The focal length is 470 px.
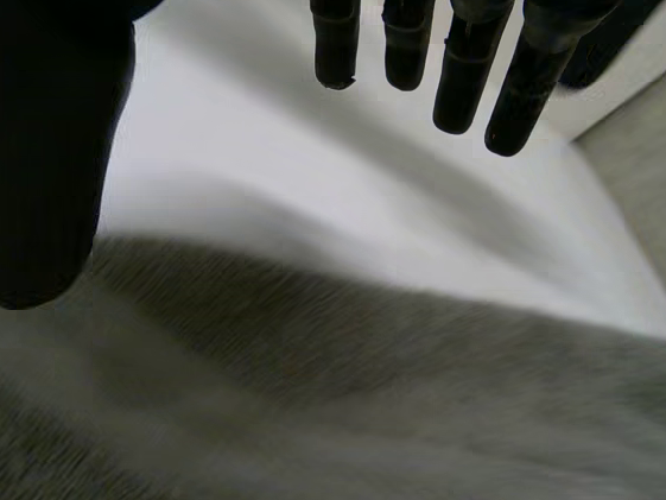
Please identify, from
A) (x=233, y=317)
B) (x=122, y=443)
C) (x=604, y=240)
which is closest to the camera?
(x=122, y=443)

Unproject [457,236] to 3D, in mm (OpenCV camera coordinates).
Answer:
(94, -10, 358)

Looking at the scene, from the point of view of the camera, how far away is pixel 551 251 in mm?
466

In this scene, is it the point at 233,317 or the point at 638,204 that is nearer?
the point at 233,317

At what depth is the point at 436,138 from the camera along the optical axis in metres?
0.450

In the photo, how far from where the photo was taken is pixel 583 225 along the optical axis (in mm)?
597

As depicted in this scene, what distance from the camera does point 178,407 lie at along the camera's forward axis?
170mm

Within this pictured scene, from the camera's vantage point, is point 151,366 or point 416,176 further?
point 416,176

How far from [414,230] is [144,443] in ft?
0.733

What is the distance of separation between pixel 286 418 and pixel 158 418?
54 mm

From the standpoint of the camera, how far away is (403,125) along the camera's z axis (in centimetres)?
41.9

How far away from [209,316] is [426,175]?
24.7 centimetres

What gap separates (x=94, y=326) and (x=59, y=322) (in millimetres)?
11

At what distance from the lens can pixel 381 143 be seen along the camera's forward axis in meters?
0.373

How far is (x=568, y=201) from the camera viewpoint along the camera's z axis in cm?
61.1

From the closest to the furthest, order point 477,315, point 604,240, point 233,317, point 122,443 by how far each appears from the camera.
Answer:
point 122,443, point 233,317, point 477,315, point 604,240

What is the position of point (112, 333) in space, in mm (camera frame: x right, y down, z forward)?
(-81, 31, 169)

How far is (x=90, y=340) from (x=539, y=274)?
364 millimetres

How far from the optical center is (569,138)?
864mm

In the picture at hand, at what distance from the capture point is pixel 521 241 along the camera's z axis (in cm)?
43.1

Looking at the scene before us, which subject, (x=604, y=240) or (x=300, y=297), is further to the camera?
(x=604, y=240)

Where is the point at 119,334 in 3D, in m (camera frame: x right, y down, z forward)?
(-0.079, 0.031, 0.171)

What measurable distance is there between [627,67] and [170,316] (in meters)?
0.850
